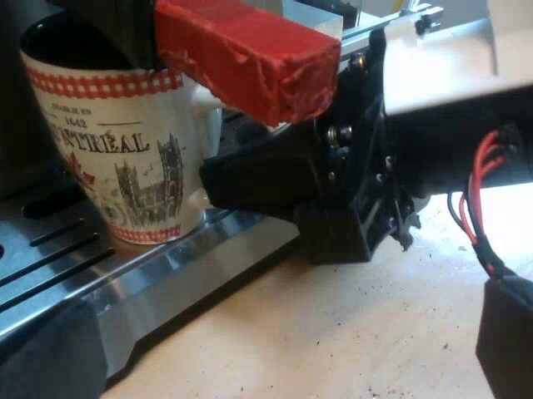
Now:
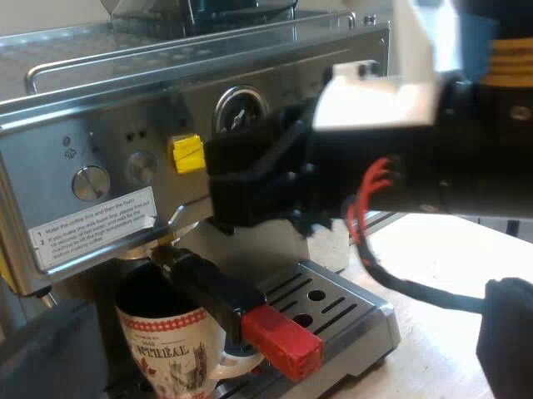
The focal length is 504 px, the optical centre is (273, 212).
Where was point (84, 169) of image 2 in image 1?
out of view
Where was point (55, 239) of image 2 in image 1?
out of view
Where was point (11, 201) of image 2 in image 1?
out of view
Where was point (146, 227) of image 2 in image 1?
out of view
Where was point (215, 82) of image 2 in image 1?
out of view
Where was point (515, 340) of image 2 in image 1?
on the gripper
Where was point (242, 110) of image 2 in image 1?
out of view
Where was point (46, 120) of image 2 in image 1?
out of view
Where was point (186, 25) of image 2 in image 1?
out of view
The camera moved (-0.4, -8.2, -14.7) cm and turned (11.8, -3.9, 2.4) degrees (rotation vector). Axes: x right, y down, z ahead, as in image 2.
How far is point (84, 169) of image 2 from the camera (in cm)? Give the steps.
Same point in image 1: out of view, so can't triangulate
Depth by eye ≈ 26.4 cm
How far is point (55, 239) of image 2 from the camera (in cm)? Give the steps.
Same point in image 1: out of view, so can't triangulate
Depth by eye ≈ 26.3 cm
